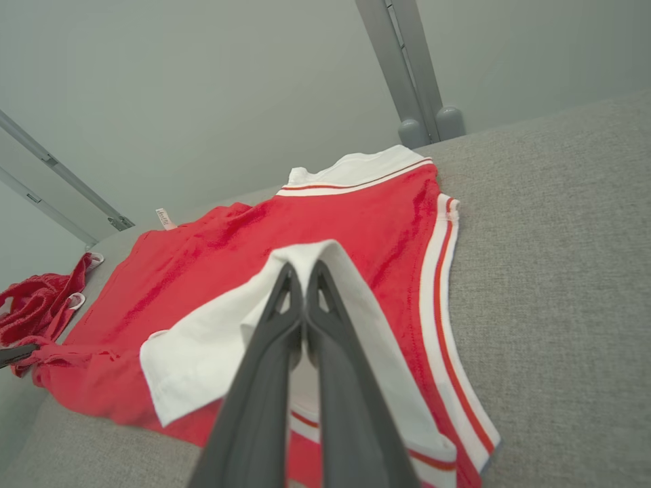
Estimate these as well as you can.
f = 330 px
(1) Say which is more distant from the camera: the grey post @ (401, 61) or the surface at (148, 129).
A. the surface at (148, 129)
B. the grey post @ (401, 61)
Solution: A
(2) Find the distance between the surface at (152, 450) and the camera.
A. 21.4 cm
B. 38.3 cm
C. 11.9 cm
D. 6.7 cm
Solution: A
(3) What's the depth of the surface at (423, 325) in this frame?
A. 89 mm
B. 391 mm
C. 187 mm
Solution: C
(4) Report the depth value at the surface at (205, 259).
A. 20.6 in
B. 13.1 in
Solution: B
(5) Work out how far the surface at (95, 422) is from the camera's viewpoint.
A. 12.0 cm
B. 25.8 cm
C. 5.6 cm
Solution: B
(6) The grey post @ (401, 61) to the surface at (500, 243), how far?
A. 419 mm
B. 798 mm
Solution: A
